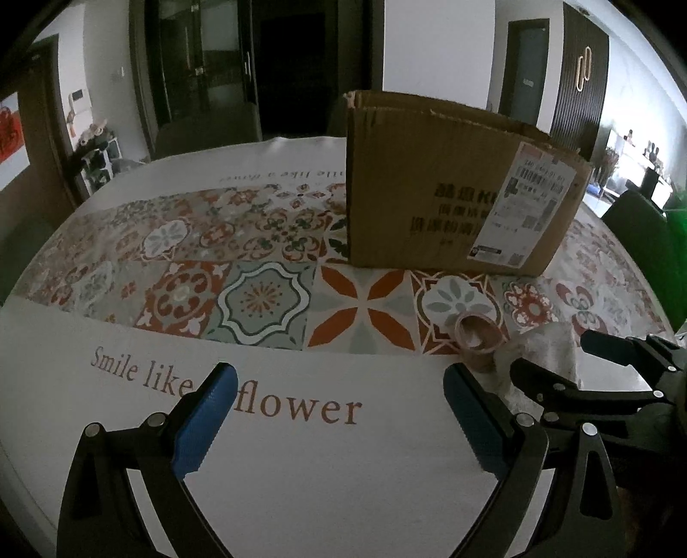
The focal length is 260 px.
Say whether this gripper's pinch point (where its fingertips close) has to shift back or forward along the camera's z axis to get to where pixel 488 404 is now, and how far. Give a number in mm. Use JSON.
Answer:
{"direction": "back", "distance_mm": 55}

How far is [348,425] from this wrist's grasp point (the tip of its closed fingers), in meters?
0.062

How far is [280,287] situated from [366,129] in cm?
15.7

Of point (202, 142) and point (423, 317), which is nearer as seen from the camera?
point (423, 317)

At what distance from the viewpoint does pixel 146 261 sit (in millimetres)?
278

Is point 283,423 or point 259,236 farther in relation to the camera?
point 259,236

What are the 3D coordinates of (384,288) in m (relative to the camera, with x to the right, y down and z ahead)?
(0.040, -0.003, 0.242)

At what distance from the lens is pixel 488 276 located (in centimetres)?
25.3

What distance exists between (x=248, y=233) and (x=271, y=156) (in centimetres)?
29.6

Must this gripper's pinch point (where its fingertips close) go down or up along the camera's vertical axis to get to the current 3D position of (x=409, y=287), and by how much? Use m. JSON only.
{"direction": "up", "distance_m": 0.039}

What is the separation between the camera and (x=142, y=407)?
0.156 meters

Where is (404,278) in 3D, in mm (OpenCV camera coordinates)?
(62, -13, 250)

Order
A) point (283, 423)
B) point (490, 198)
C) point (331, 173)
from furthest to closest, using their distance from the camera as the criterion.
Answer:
point (331, 173)
point (490, 198)
point (283, 423)

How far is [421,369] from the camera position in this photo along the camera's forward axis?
0.613 ft

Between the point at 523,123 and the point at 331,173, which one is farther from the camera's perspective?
the point at 331,173

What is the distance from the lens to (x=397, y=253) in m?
0.241

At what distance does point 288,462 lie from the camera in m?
0.142

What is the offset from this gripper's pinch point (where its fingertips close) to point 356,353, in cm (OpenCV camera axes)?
(1.2, 1.2, 6.7)

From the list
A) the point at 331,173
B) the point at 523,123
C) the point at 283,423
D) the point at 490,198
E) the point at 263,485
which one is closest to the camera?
the point at 263,485

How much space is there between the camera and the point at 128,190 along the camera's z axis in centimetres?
47.4

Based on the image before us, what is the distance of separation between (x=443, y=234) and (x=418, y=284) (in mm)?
55

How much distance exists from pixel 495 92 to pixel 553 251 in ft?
12.328

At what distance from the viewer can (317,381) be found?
0.597 feet

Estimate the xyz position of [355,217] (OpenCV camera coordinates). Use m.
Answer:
(0.012, -0.062, 0.215)

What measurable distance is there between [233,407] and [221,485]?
0.197 feet

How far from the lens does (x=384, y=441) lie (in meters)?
0.152

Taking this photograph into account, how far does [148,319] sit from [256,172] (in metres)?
0.341
